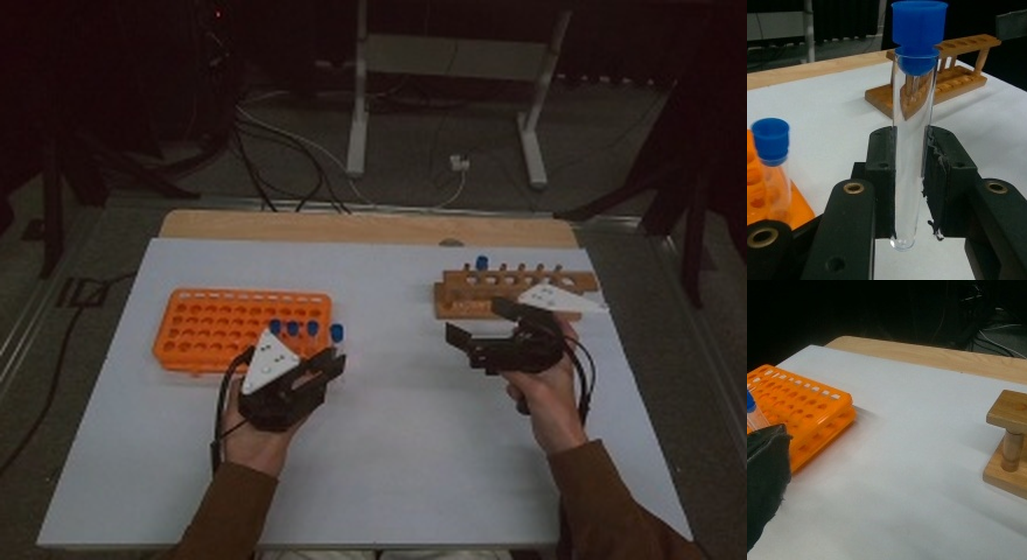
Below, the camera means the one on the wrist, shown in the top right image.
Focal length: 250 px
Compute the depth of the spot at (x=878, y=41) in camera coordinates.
around 100.8 inches
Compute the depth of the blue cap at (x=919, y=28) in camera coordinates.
around 2.4 inches
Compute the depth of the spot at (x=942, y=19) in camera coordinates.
around 2.4 inches
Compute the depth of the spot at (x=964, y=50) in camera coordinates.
around 14.7 inches
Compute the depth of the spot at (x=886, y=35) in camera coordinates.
around 59.6 inches
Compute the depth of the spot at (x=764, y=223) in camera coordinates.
around 2.4 inches
